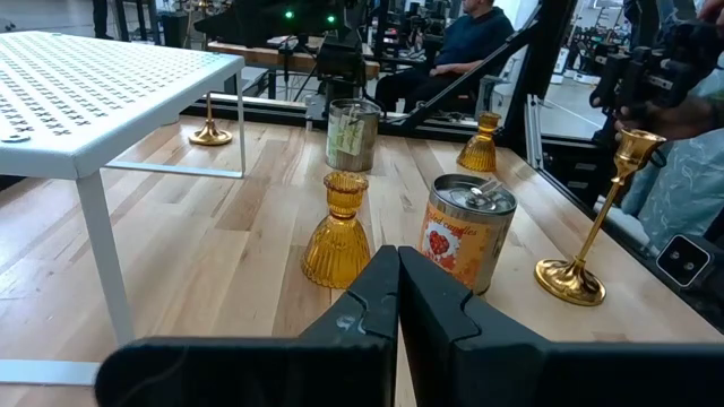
Tell me if the spot at pixel (339, 130) is beyond 37 cm from the camera.
Yes.
Depth-wise, how much farther is the spot at pixel (285, 192) than the spot at pixel (189, 216) (cm)?
7.5 cm.
Estimate how far from the lens the spot at pixel (129, 164) is. I need it in cm.
49.8 cm.
Can you tell how far the spot at pixel (466, 277) is from the camera (cm)?
33.4 cm.
Less than 140 cm between the lens and the spot at pixel (268, 58)?
No.
What distance is the spot at pixel (511, 78) from the camera at (cm)?
74.3 cm.
